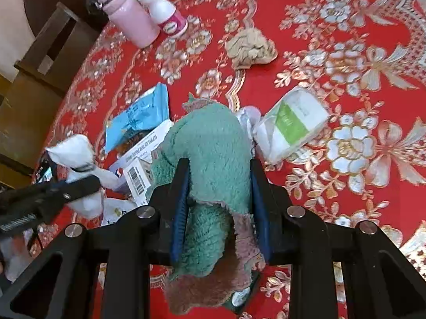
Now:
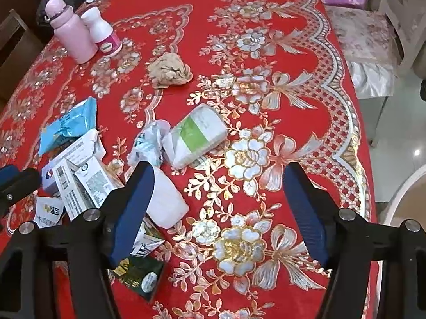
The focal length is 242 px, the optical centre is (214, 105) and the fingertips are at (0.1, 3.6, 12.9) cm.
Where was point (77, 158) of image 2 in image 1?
[151, 155]
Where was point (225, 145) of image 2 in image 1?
[325, 134]
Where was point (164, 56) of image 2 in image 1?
[243, 32]
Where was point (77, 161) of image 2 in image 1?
[150, 159]
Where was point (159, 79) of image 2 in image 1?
[240, 59]
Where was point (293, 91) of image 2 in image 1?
[391, 69]
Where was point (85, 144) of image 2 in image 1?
[159, 138]
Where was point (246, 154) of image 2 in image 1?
[350, 144]
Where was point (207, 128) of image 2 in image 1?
[307, 116]
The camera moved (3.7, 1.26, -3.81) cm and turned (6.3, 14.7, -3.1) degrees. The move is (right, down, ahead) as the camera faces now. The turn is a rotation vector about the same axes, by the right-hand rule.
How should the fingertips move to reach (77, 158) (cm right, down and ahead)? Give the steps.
Same point in image 1: (151, 155)
Lens distortion: too large to triangulate
Depth by eye: about 29.4 cm
Right of the camera: about -19.2 cm
Down from the camera: about 7.4 cm
Offset = (right, down, depth) - fingertips = (-19.2, 7.4, 29.4) - (0.1, 3.6, 12.9) = (-19.3, 3.8, 16.5) cm
Between the fingers? no
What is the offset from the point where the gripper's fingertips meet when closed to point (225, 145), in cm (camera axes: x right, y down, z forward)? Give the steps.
Same point in image 1: (325, 134)
Lens distortion: too large to triangulate
Depth by eye: about 27.6 cm
Right of the camera = (x - centre x) * depth / focal length = (225 - 214) * 27.6 / 242 = 1.3 cm
Down from the camera = (y - centre y) * depth / focal length = (145 - 105) * 27.6 / 242 = 4.6 cm
Offset = (right, down, depth) - fingertips = (1.3, 4.6, 27.6) - (0.1, 3.6, 12.9) = (1.2, 1.0, 14.7) cm
Between the fingers? no
